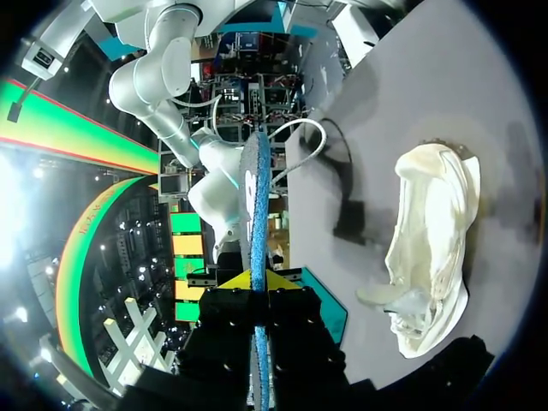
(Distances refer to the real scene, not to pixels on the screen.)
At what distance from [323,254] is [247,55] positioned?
15.861 feet

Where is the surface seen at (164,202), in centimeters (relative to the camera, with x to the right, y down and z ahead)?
(-401.7, -8.5, 633.0)

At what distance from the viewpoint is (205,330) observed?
0.198 feet

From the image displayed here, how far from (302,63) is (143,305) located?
25.874ft

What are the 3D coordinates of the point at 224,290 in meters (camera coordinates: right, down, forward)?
(-0.022, 0.044, 0.084)

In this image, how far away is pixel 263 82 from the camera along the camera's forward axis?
2275mm

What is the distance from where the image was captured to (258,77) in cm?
226.3

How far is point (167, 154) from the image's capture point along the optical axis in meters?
2.084

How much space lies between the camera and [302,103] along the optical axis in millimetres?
2413

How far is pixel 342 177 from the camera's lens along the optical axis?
0.435 metres

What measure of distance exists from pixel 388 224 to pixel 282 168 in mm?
2170

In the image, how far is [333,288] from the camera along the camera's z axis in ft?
1.608

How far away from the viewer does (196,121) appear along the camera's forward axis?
2.183 meters

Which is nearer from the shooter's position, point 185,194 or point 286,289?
point 286,289

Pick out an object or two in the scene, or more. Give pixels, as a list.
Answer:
- insole [254, 188]
- shoe [429, 248]

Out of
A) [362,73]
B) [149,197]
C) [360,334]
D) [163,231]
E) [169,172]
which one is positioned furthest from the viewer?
[163,231]

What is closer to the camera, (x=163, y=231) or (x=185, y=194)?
(x=185, y=194)

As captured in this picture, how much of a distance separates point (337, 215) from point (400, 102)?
33.7cm
